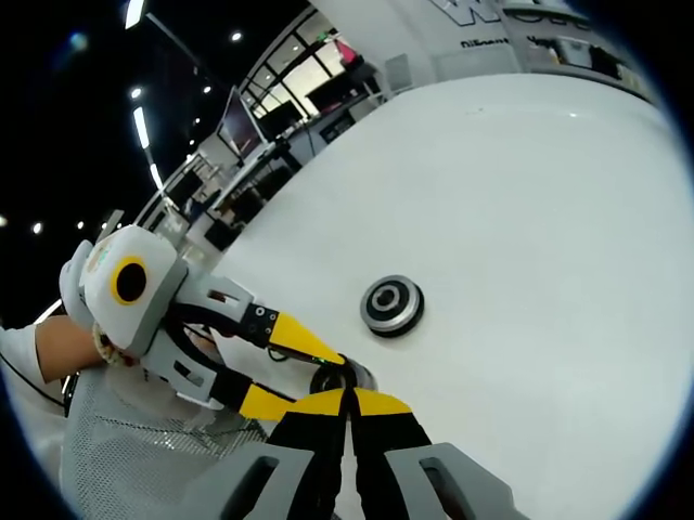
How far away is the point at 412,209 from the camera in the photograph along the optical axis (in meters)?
0.24

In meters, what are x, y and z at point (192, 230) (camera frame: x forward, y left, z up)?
(2.518, 2.113, 0.592)

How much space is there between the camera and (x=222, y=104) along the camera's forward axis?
103.33 inches

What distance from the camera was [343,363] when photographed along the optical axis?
13.5cm

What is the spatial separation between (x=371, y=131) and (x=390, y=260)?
0.49m

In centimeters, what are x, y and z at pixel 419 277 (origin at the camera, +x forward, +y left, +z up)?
(18.1, -5.6, -0.3)

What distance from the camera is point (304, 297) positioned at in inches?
9.55

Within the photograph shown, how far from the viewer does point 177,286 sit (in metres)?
0.12

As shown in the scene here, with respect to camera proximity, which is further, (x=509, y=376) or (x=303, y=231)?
(x=303, y=231)

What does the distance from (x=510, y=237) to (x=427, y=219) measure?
0.09m

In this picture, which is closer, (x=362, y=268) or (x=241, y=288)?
(x=241, y=288)

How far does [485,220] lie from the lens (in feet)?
0.58

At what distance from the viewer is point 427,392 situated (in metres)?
0.12

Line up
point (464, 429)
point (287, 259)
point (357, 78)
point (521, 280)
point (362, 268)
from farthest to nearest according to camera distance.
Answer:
point (357, 78) → point (287, 259) → point (362, 268) → point (521, 280) → point (464, 429)

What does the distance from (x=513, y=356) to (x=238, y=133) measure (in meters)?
0.90

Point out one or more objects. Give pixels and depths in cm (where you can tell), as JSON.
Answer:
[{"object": "black ring", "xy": [393, 328]}, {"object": "wheel", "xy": [339, 378], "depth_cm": 13.6}]

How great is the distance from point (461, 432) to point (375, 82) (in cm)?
239.3

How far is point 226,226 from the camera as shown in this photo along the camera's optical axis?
2.77 m
